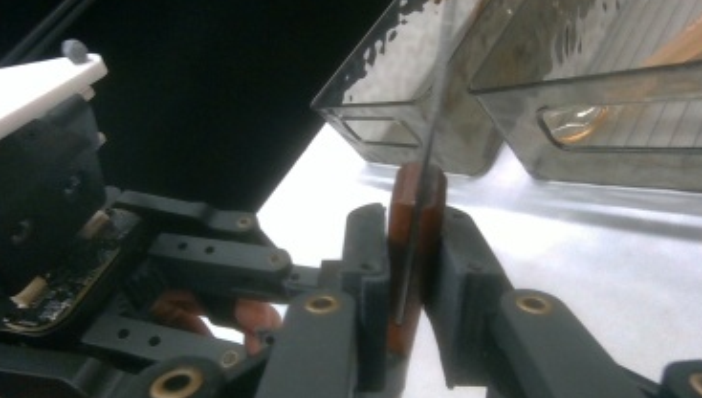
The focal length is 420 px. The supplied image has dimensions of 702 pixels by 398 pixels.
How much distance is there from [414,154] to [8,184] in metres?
0.244

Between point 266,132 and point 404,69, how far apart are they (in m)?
0.813

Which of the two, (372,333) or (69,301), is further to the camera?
(69,301)

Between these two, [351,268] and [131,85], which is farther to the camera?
[131,85]

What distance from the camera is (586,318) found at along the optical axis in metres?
0.180

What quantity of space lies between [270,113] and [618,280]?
1075 millimetres

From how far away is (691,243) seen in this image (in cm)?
16.9

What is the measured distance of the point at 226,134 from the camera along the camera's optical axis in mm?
1120

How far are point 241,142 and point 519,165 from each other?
975 mm

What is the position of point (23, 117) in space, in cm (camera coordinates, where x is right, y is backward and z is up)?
(-8.8, -11.6, 2.2)

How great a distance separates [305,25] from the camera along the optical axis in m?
1.164

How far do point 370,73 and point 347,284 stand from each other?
1.139 ft

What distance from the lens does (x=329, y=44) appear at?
47.57 inches

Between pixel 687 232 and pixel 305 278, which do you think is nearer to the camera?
pixel 305 278

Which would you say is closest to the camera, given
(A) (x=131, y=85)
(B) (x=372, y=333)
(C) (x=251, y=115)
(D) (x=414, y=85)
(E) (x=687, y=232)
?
(B) (x=372, y=333)

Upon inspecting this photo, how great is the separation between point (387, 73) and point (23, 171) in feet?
1.079

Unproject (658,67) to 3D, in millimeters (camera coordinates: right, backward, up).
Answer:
(107, -140, 46)

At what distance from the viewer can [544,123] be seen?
19.9 centimetres

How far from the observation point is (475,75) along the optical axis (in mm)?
217

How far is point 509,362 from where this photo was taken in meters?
0.062

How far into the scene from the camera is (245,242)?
0.496 feet

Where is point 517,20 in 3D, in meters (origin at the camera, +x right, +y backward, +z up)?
(0.093, -0.230, 0.100)

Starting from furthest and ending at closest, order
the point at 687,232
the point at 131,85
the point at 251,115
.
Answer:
the point at 251,115, the point at 131,85, the point at 687,232
